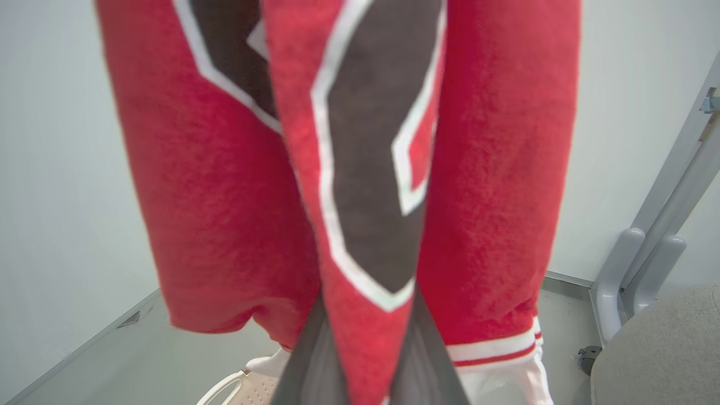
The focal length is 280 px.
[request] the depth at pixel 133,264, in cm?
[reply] Somewhere near 56.5 centimeters.
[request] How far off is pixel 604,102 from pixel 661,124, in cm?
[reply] Close to 9.2 centimeters.
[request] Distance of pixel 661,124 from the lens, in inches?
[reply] Looks like 16.2 inches.
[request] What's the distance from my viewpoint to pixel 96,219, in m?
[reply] 0.492 meters, roughly.
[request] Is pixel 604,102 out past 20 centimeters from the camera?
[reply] yes
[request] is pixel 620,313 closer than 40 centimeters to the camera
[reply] no
